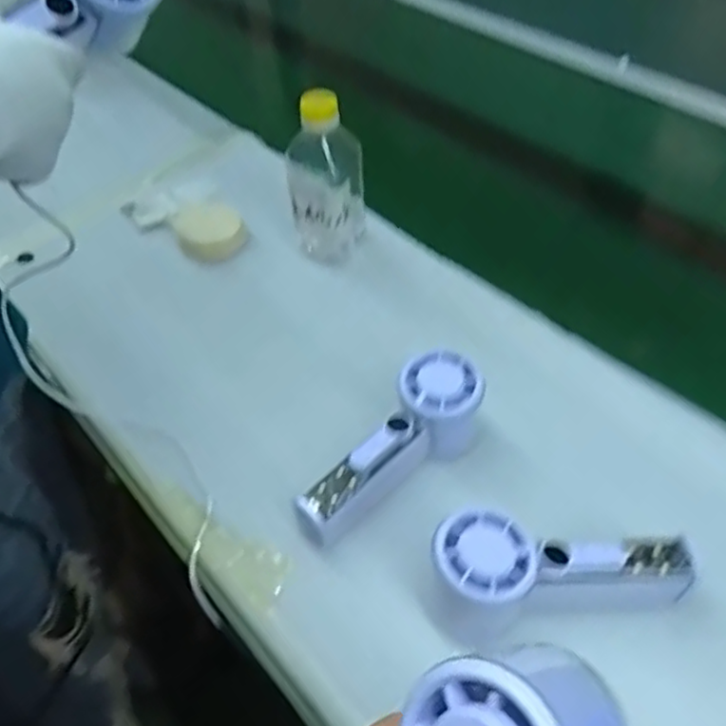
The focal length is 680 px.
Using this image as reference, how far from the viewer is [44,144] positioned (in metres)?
0.36

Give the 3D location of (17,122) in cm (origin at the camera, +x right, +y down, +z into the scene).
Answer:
(-17.4, -12.1, 34.2)

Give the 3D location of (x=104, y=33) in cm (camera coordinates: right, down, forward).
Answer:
(-15.8, -20.1, 41.4)

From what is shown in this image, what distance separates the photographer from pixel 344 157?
55.8 centimetres

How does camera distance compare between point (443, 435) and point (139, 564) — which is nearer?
point (443, 435)

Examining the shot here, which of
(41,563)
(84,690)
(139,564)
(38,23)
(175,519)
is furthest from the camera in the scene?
(139,564)

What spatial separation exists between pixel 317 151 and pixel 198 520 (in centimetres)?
31.0

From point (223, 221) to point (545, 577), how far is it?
0.43m

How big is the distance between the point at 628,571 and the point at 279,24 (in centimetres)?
123.6

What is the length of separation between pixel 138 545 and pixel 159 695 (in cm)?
21.0

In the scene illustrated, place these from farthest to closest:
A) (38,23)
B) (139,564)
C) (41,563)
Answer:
(139,564) → (41,563) → (38,23)

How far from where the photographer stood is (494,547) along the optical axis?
0.37 m

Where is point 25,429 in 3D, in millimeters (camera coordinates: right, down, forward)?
(-276, 54, 553)

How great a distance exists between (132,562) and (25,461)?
1.798 feet

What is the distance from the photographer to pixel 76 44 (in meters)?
0.40

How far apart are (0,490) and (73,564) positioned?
18.9 centimetres

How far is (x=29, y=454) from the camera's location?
1.808ft

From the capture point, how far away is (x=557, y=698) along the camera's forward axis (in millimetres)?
231

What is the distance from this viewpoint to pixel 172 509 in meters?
0.45

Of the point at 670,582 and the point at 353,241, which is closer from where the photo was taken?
the point at 670,582

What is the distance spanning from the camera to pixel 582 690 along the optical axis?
23.3 cm

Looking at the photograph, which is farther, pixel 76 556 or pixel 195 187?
pixel 195 187

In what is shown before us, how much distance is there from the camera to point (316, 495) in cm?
43.3
